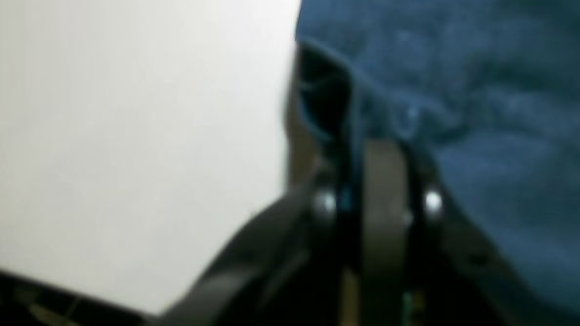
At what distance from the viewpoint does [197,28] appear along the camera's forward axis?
160 mm

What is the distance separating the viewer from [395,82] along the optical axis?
14.6 centimetres

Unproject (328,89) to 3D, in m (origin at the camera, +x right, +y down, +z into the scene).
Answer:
(0.011, -0.019, 0.140)

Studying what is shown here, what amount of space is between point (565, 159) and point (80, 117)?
0.136 m

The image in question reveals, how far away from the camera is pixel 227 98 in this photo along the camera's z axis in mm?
156

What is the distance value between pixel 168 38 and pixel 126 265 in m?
0.065

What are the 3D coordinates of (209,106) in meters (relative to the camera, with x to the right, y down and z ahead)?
(-0.022, -0.015, 0.156)

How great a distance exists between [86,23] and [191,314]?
0.117m

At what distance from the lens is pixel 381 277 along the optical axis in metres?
0.095

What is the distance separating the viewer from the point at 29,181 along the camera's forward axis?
15.5 cm

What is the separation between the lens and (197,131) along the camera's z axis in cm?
15.5

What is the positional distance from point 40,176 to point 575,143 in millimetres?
150

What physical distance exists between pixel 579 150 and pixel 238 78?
3.92 inches

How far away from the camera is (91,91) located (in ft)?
0.521

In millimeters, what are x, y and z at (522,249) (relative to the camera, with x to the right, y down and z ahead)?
(63, 23, 135)

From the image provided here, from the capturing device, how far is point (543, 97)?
0.147m

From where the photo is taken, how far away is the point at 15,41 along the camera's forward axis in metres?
0.163

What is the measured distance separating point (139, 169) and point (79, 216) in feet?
0.066
